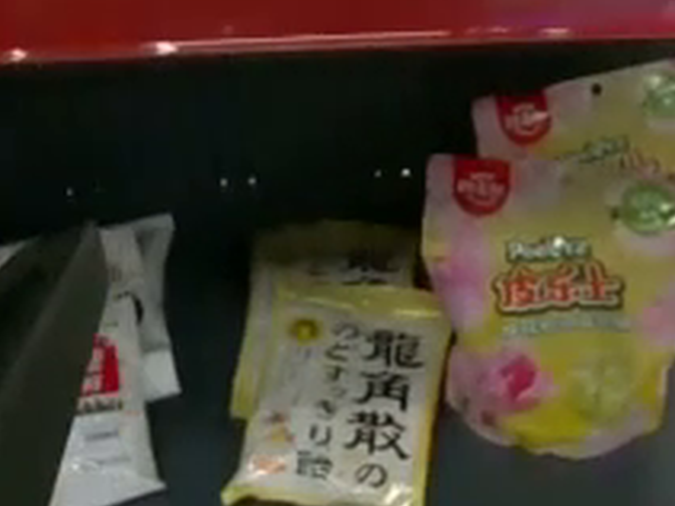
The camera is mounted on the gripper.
Q1. Given the spot at pixel 628,427 and the spot at pixel 7,116, return the one closer to the camera.
A1. the spot at pixel 628,427

Q2. Given the pink-green bag at 571,296 and the spot at pixel 660,24, return the one closer to the camera.
A2. the spot at pixel 660,24

Q3. Given the spot at pixel 155,1 and the yellow-white bag at 347,411, return the one closer to the camera.
A3. the spot at pixel 155,1

